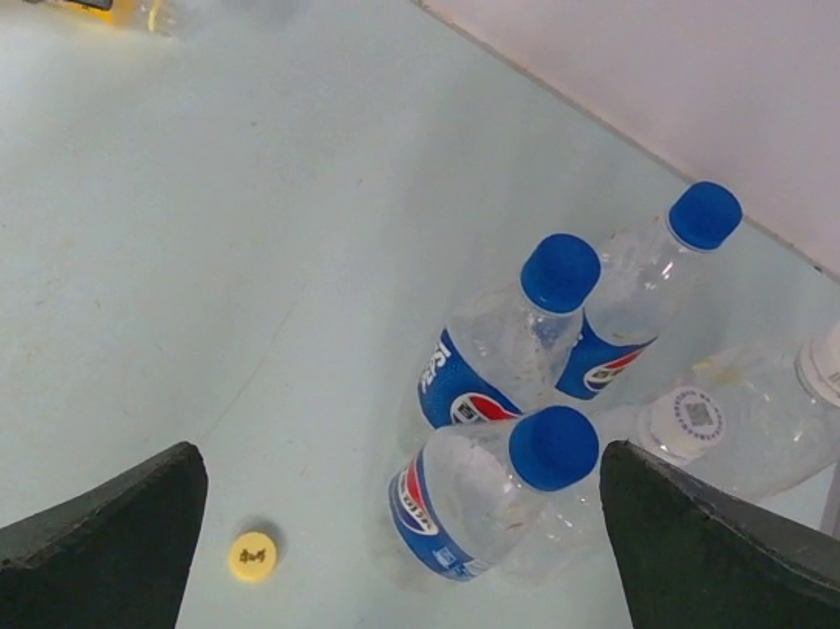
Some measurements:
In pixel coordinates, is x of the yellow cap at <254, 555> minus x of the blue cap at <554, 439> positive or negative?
Negative.

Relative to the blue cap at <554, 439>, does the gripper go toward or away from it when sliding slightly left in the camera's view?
Away from.

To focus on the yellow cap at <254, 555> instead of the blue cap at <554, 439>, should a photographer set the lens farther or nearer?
Farther.

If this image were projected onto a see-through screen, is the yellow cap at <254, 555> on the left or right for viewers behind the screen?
Right.

